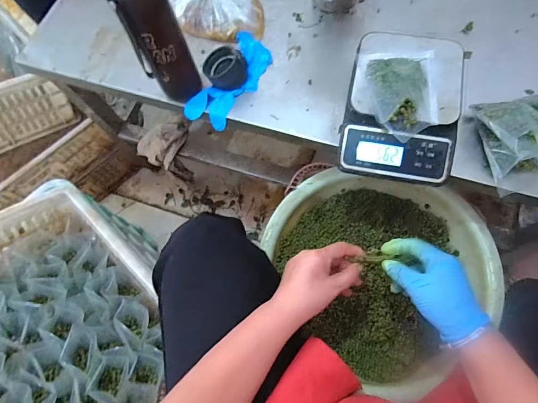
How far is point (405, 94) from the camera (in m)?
0.42
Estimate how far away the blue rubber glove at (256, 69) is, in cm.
54.1
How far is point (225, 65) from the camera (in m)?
0.50
